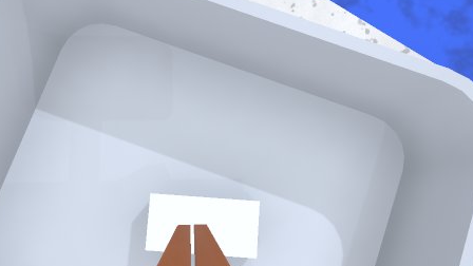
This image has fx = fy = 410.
(1) Estimate the gripper-frame move that brings the fingertips to the spot at column 80, row 3.
A) right: 5.8 cm, then down: 6.1 cm, then forward: 12.8 cm B) left: 5.8 cm, then up: 6.1 cm, then forward: 12.8 cm C) left: 5.8 cm, then down: 6.1 cm, then forward: 12.8 cm D) right: 5.8 cm, then up: 6.1 cm, then forward: 12.8 cm
Solution: B) left: 5.8 cm, then up: 6.1 cm, then forward: 12.8 cm
(2) how far to strafe and how far to raise or lower to aim at the spot at column 79, row 51
A) right: 6.6 cm, then up: 3.3 cm B) left: 6.6 cm, then up: 3.3 cm C) left: 6.6 cm, then down: 3.3 cm D) right: 6.6 cm, then down: 3.3 cm
Solution: B) left: 6.6 cm, then up: 3.3 cm
(3) If I wanted my jaws lined up with the bin at pixel column 201, row 113, how far would I slide sideways? (Unit: cm)
Solution: right: 0.7 cm
(4) Work out how far the bin at pixel column 201, row 113 is from the camera's viewpoint.
A) 48.8 cm B) 24.3 cm C) 12.1 cm D) 6.0 cm
Solution: B) 24.3 cm
(5) left or right to line up w/ the block at pixel column 216, row 213?
A) right B) left
Solution: A) right
(6) How far ahead along the tool axis is the block at pixel column 216, row 213 from the TCP?
A) 3.3 cm B) 7.2 cm
Solution: B) 7.2 cm
